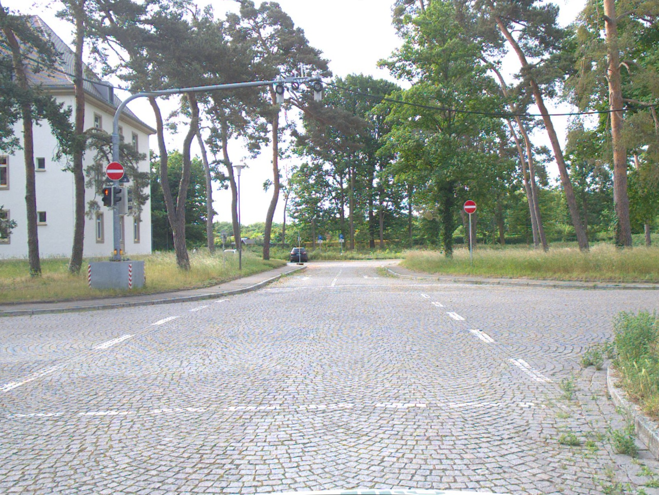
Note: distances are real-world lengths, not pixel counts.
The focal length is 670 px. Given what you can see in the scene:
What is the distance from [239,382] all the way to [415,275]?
2528cm

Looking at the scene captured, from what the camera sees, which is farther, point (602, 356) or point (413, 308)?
point (413, 308)

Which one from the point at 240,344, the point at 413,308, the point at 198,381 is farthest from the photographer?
the point at 413,308

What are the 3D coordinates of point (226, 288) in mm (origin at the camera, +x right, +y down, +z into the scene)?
(-3957, 1490, 25803)

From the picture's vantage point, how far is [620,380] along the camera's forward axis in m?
6.46

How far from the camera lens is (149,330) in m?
12.7

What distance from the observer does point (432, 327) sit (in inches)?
472

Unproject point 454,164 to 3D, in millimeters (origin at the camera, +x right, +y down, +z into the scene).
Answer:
(6157, -3908, 32630)

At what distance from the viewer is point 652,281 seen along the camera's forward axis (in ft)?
75.8

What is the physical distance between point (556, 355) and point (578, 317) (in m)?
4.58

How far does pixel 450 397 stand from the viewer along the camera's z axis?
6.56 meters

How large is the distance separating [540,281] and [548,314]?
12338 millimetres

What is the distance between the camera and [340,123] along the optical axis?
47.3 m

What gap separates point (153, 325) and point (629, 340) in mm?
9412

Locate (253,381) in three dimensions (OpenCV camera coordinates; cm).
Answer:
(-85, 144, 759)

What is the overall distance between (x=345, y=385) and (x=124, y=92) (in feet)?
61.0

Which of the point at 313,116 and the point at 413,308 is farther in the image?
the point at 313,116

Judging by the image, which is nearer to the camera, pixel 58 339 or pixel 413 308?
pixel 58 339

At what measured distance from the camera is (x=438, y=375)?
7.65m

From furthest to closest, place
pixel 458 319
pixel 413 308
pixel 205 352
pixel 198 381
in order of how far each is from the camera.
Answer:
pixel 413 308
pixel 458 319
pixel 205 352
pixel 198 381

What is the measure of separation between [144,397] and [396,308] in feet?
30.9

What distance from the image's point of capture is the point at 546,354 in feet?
29.4

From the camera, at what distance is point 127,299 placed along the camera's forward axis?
2121 cm
